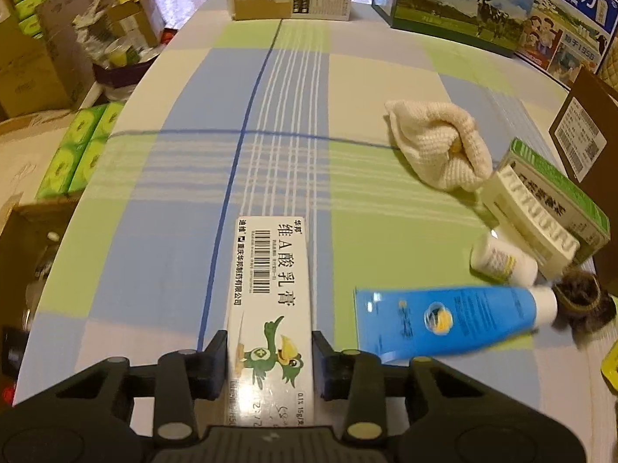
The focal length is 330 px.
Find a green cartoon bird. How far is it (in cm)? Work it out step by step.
Location: (261, 360)
Edges: (250, 368), (296, 347)
Apparent span = sqrt((296 - 250)**2 + (368 - 347)**2) = 51 px
Physical span ~ 2.2 cm
Depth = focal length * physical span / apparent span = 330 * 2.2 / 51 = 14.2 cm
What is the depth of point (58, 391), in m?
0.067
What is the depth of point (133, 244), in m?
0.203
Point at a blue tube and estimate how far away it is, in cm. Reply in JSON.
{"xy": [445, 321], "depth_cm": 16.6}
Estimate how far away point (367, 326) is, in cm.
17.3
